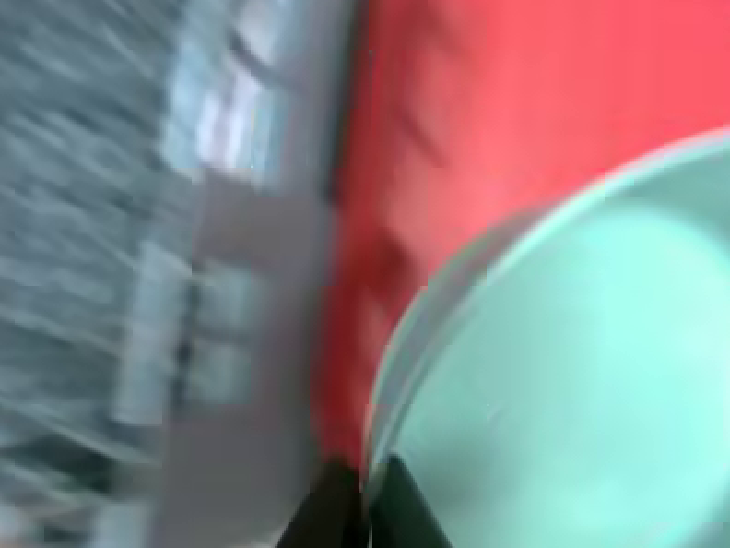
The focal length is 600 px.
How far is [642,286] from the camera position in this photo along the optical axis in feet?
0.390

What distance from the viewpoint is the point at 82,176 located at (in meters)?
0.411

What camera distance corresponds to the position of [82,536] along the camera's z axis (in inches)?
9.86

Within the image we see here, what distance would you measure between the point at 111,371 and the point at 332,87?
0.768 ft

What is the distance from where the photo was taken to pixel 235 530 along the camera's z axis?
0.889 feet

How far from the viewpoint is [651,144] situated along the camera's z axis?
0.238 meters

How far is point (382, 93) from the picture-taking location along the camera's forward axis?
30.3 centimetres

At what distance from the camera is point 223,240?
0.245m

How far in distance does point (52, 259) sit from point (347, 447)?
26.4cm

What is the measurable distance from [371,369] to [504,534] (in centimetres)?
17.4

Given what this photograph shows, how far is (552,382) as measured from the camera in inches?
4.74

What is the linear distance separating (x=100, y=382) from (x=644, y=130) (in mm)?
344

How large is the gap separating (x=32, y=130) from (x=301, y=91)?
0.876ft

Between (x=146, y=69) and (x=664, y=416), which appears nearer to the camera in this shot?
(x=664, y=416)

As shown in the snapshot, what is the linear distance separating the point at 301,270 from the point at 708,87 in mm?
186

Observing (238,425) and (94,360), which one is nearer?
(238,425)

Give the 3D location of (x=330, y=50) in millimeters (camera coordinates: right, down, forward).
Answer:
(-16, -106, 282)

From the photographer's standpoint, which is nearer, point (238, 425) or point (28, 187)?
point (238, 425)

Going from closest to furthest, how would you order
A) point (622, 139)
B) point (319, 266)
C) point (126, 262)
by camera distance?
point (622, 139) < point (319, 266) < point (126, 262)

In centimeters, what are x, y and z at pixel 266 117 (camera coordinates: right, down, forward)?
(-4.4, -7.0, 26.5)

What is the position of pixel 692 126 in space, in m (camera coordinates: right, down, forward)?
(0.127, -0.057, 0.231)

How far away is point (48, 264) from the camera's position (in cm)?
42.0

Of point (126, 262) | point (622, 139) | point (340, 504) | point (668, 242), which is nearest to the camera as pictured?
point (340, 504)
